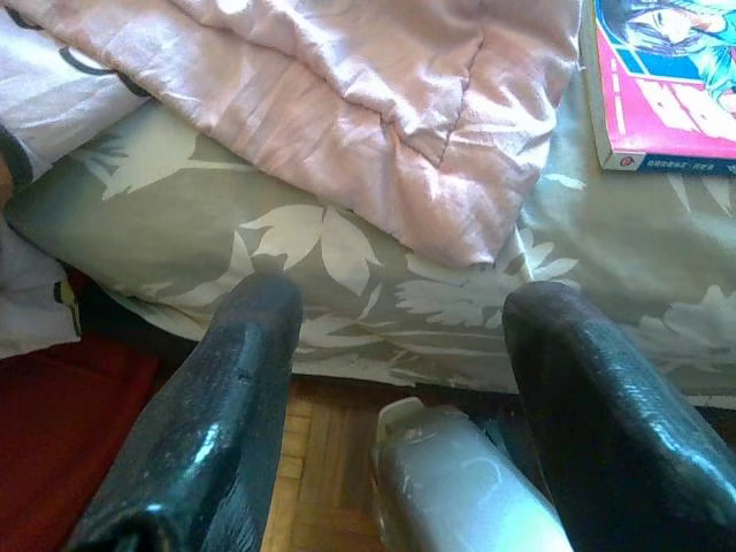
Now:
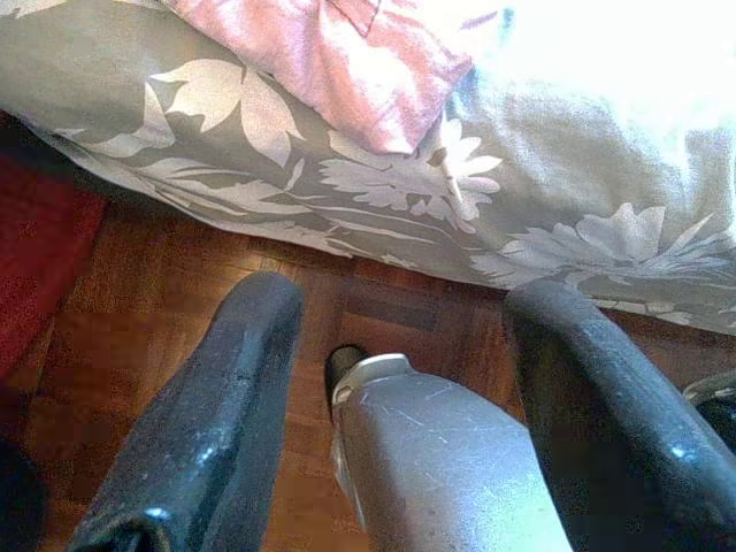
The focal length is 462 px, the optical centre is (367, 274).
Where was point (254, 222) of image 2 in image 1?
[320, 358]
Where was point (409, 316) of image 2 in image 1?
hidden
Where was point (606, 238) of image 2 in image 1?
[697, 326]
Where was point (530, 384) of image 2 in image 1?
on the gripper
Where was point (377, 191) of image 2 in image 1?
[452, 308]
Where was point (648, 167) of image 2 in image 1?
[728, 251]
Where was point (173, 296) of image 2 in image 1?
hidden
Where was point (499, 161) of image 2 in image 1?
[576, 262]
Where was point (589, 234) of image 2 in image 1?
[678, 323]
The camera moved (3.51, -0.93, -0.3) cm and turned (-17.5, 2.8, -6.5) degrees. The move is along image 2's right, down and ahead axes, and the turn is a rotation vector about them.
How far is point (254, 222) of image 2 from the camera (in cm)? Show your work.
Same point in image 1: (320, 358)
Lens distortion: small
Without the rotation = (320, 358) rotated by (17.5, -2.8, 6.5) degrees = (296, 209)
Shift in x = 296 - 254 = 42 px
Pixels from centre = 296 - 367 = -71 px
Depth = (focal length × move right - pixels from centre × move ahead) / shift = (462 × 3.51 - (-71) × (-0.3)) / 42 = (1621.62 - 21.3) / 42 = 1600.32 / 42 = 38.1 cm
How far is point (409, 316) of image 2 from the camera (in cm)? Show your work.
Same point in image 1: hidden, so can't triangulate
Depth ≈ 65.1 cm
